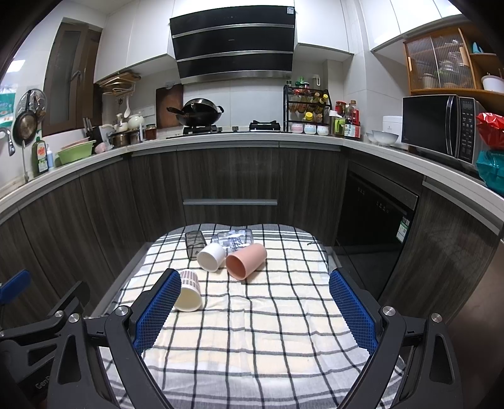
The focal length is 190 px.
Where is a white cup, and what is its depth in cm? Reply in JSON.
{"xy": [211, 256], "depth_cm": 49.6}
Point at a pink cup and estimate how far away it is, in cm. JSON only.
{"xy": [246, 260], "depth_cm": 47.4}
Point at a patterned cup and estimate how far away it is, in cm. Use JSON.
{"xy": [188, 296], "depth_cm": 37.6}
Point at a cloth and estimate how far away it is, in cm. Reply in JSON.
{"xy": [252, 330], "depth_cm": 35.1}
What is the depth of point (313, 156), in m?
1.01
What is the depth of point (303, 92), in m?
1.15
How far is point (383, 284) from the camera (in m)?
0.62
